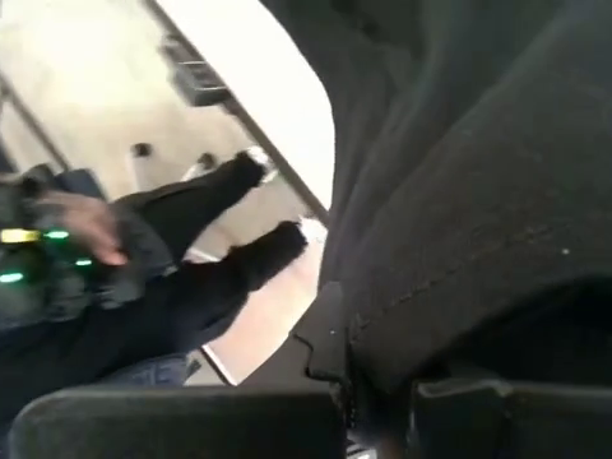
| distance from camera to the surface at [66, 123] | 2.10 metres |
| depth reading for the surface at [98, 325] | 0.67 metres |
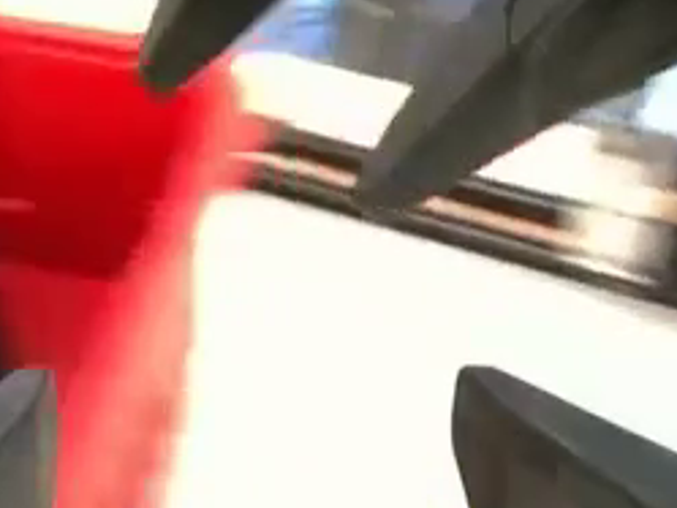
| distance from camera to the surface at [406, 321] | 0.67 metres |
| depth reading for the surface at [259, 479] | 0.57 metres |
